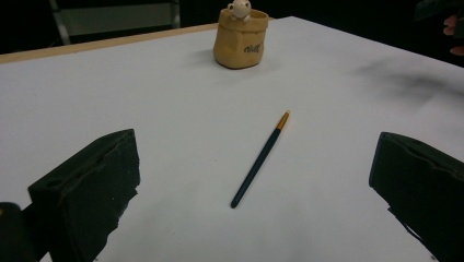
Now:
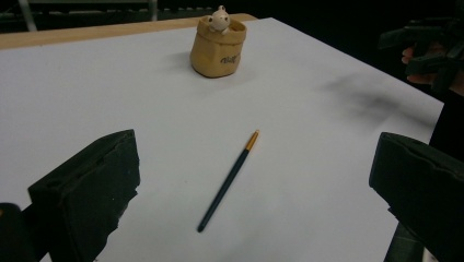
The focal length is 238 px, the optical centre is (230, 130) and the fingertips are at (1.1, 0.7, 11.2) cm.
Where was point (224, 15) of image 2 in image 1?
[245, 2]
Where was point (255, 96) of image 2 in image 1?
[282, 83]
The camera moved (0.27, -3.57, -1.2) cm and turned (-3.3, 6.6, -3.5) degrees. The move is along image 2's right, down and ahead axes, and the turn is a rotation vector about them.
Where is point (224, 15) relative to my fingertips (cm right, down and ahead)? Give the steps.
In image 1: (245, 2)
Lens distortion: small
Corrected for the turn = (245, 2) rotated by (3.3, -6.6, 3.5) degrees = (226, -16)
Disparity in y = -16 - 15 = -31 px
Pixels from centre = -16 - 130 = -146 px
Depth = (focal length * move down - pixels from centre * move ahead) / disparity = (238 * (-3.57) - (-146) * (-1.2)) / (-31) = (-849.66 - 175.2) / (-31) = -1024.86 / (-31) = 33.1 cm
Right of the camera = (x - centre x) * depth / focal length = (224 - 230) * 33.1 / 238 = -0.8 cm
Down from the camera = (y - centre y) * depth / focal length = (15 - 130) * 33.1 / 238 = -16.0 cm
From the fingertips = (right, down, depth) - fingertips = (-0.8, -16.0, 33.1) - (1.1, 0.7, 11.2) = (-1.9, -16.7, 21.9) cm
Would closing now pinch that exact spot? no
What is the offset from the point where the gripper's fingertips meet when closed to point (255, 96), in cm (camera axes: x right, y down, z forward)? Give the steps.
In image 1: (282, 83)
Lens distortion: small
Corrected for the turn = (282, 83) rotated by (3.3, -6.6, 3.5) degrees = (257, 72)
Disparity in y = 72 - 96 = -24 px
Pixels from centre = 72 - 130 = -58 px
Depth = (focal length * move down - pixels from centre * move ahead) / disparity = (238 * (-3.57) - (-58) * (-1.2)) / (-24) = (-849.66 - 69.6) / (-24) = -919.26 / (-24) = 38.3 cm
Right of the camera = (x - centre x) * depth / focal length = (255 - 230) * 38.3 / 238 = 4.0 cm
Down from the camera = (y - centre y) * depth / focal length = (96 - 130) * 38.3 / 238 = -5.5 cm
From the fingertips = (right, down, depth) - fingertips = (4.0, -5.5, 38.3) - (1.1, 0.7, 11.2) = (2.9, -6.2, 27.1) cm
Would closing now pinch that exact spot? no
